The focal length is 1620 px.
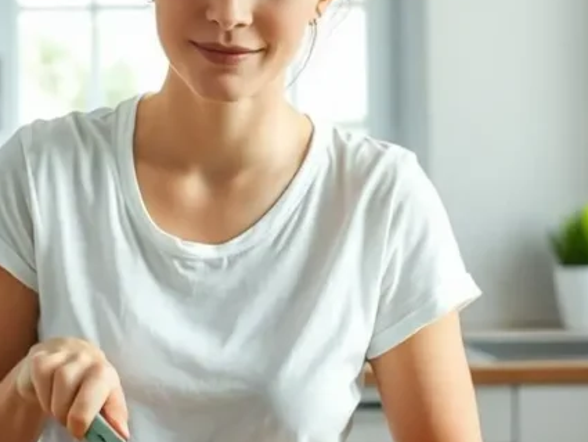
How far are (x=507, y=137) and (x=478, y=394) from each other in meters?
0.91

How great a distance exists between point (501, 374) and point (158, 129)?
1337mm

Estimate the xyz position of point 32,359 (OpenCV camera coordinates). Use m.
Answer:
(-0.21, 0.11, 1.29)

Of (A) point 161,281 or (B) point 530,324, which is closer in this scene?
(A) point 161,281

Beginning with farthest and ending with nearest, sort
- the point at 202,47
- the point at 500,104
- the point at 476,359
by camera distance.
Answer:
the point at 500,104 > the point at 476,359 > the point at 202,47

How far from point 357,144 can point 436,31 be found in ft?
6.34

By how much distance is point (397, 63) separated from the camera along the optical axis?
12.4 ft

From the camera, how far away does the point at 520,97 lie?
3.63 metres

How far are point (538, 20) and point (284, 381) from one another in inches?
86.1

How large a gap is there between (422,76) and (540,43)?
0.87 feet

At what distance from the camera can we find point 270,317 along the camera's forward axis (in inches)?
64.4

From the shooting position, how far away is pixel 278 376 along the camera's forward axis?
1.61 meters

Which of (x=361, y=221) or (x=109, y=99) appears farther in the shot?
(x=109, y=99)

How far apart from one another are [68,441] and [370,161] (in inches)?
16.7

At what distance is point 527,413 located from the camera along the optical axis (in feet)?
9.52

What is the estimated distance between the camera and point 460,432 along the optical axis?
5.27ft

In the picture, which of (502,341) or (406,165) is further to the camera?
(502,341)

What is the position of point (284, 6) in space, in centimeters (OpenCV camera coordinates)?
(-1, -20, 150)

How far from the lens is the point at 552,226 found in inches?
144

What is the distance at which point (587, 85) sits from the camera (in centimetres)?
365

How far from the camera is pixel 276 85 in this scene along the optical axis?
168 centimetres

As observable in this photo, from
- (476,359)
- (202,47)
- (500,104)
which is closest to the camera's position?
(202,47)

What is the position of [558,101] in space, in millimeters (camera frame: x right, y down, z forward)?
(580, -263, 3648)
